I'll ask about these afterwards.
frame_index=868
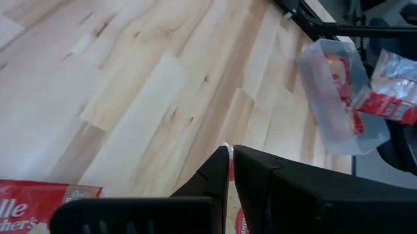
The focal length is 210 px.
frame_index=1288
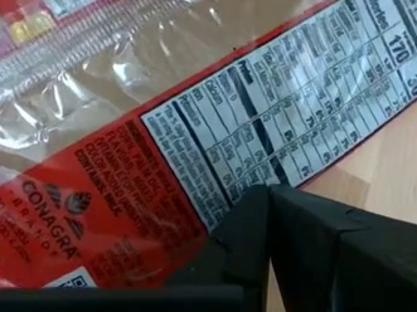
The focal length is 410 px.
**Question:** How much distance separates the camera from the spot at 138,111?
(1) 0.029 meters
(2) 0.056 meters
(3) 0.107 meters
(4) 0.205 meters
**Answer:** 3

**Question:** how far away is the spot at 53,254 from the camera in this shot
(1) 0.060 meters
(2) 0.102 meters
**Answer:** 2

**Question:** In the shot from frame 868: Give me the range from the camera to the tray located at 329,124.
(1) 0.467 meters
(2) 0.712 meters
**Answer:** 1

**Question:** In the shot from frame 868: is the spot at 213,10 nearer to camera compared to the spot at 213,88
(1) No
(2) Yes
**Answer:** 1

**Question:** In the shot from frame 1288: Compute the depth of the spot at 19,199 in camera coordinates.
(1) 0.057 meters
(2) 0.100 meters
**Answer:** 2

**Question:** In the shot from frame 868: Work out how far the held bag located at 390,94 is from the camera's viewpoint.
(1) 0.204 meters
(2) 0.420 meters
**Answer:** 2

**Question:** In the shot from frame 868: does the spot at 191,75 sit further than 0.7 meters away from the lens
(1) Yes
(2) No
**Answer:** 2

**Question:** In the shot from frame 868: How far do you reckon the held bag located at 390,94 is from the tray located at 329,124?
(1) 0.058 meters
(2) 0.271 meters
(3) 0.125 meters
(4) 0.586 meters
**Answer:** 3

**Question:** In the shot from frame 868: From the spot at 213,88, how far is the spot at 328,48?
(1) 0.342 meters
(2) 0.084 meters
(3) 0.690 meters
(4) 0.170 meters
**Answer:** 1

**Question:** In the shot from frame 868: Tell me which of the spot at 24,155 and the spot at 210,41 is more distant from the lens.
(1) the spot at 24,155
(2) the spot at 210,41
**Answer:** 2

